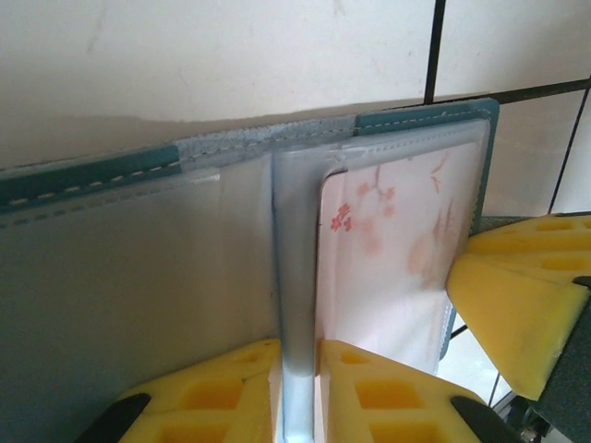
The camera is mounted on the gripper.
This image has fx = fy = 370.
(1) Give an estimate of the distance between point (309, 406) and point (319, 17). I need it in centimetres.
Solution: about 9.3 cm
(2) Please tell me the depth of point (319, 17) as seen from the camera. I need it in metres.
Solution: about 0.071 m
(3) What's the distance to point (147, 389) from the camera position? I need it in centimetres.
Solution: about 6.6 cm
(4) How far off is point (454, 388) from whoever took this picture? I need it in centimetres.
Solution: about 6.6 cm
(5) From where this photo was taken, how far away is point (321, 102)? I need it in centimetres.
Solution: about 7.8 cm
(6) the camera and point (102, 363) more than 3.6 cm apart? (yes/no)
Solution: yes
